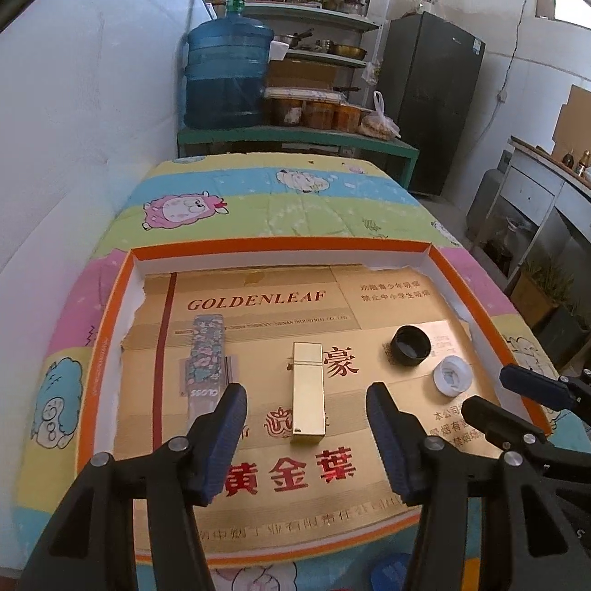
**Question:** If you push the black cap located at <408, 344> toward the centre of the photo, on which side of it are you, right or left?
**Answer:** right

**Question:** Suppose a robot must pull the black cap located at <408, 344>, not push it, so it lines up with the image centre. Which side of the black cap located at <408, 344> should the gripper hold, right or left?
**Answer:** left

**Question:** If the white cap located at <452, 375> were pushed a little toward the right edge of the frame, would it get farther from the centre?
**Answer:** yes

